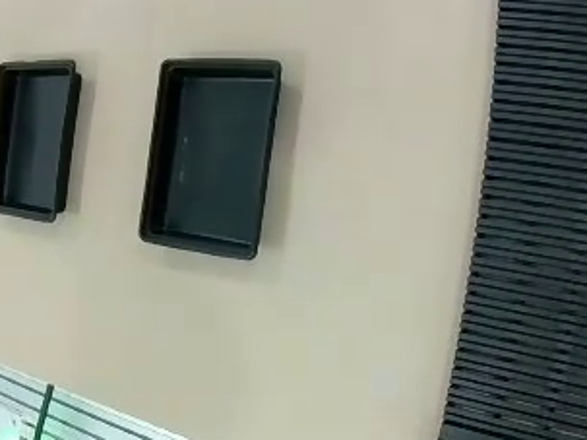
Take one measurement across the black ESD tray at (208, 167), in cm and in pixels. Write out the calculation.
Physical span ~ 19.1 cm
Edge pixels: (197, 251), (222, 61)
Span in the image = sqrt((222 - 197)**2 + (251 - 61)**2) = 192 px
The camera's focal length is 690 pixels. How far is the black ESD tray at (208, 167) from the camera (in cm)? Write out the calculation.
Depth = focal length * physical span / span in the image = 690 * 19.1 / 192 = 68.6 cm
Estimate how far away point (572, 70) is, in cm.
48.1
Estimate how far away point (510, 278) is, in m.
0.523
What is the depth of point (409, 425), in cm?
59.8
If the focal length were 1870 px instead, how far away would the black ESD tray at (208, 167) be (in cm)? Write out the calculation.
Depth = focal length * physical span / span in the image = 1870 * 19.1 / 192 = 186.0 cm
